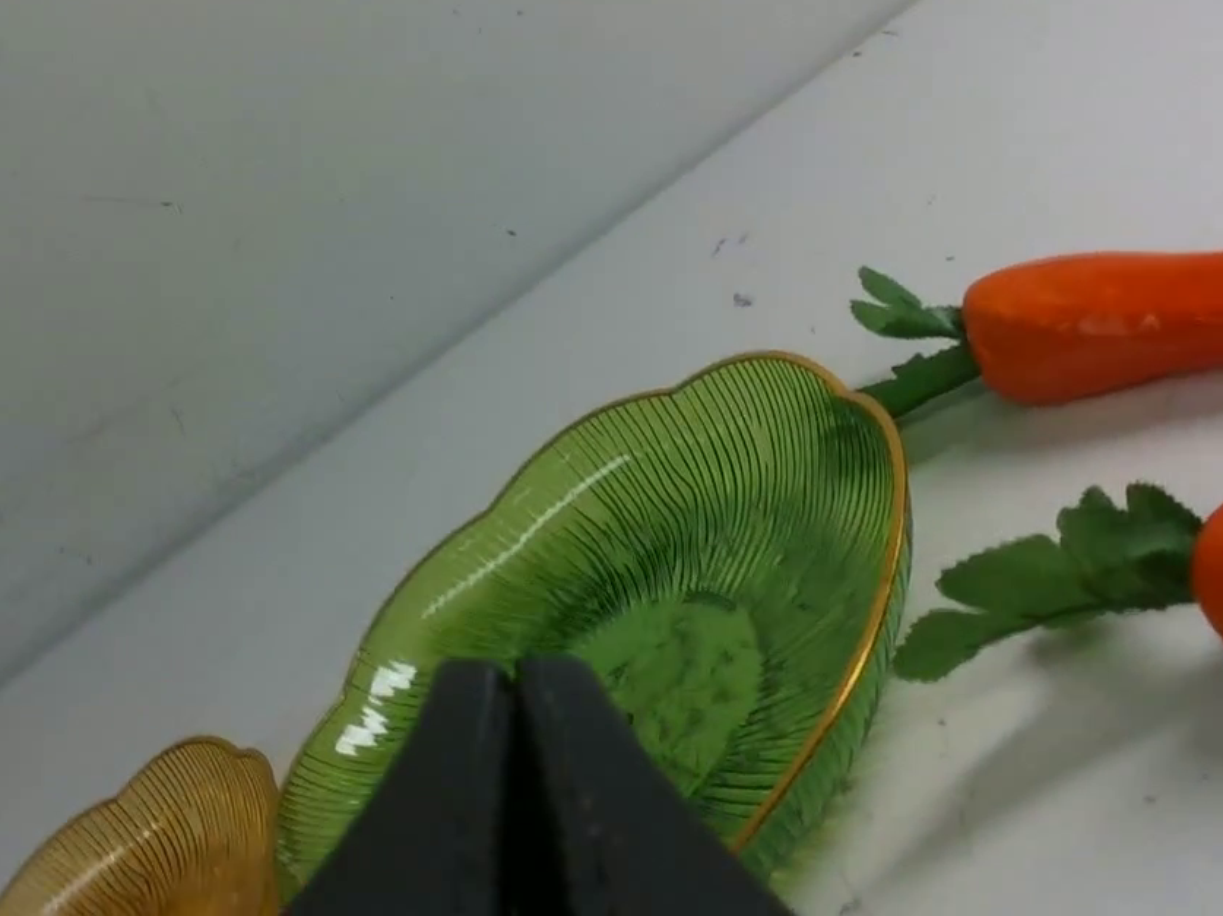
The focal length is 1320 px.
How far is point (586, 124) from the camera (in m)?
0.768
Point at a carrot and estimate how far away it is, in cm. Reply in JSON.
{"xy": [1080, 326], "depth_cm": 38.1}
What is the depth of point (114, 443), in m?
0.879
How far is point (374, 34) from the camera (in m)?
0.735
